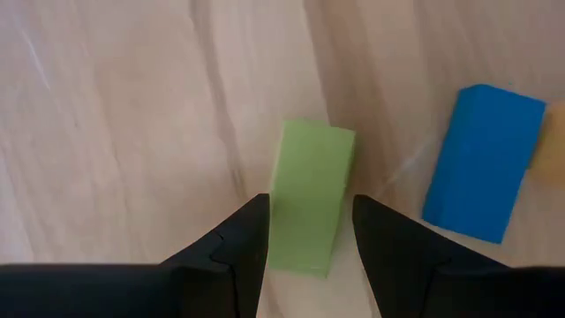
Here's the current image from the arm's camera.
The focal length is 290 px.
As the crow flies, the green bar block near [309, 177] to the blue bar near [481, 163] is 2.7 inches.
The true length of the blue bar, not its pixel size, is 2.3 inches.
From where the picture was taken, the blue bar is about 4.4 inches away.
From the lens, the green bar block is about 4.4 inches away.
